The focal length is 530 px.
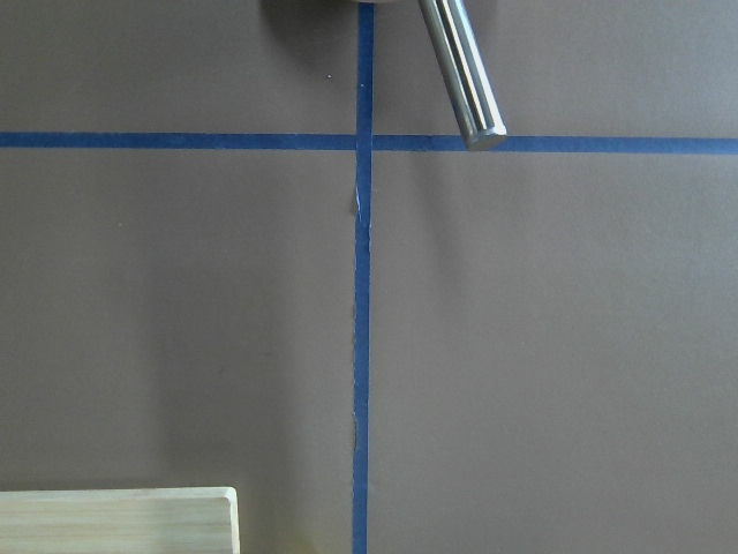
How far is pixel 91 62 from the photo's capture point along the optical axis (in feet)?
1.11

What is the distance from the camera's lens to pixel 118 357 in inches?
13.82

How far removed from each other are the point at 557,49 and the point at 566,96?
0.100 feet

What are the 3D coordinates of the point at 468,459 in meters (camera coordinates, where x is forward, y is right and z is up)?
(0.358, 0.066, -0.124)

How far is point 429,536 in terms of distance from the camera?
1.184 ft

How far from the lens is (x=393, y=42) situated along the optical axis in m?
0.34

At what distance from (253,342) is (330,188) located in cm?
11.3

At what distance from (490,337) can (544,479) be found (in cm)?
10.4

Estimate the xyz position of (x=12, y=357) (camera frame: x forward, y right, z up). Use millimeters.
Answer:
(351, -236, -54)

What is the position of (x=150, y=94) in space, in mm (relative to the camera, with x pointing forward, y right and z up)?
(340, -140, 116)

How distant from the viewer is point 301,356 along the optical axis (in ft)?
1.15

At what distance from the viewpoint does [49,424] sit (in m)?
0.35

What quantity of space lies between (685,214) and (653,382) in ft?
0.37

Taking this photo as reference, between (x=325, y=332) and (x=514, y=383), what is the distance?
130 mm

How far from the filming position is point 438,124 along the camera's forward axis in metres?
0.34

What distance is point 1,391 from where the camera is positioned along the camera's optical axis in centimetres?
35.2

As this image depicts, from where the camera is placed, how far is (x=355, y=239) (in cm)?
34.7

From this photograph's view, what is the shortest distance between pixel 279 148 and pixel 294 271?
0.08 m
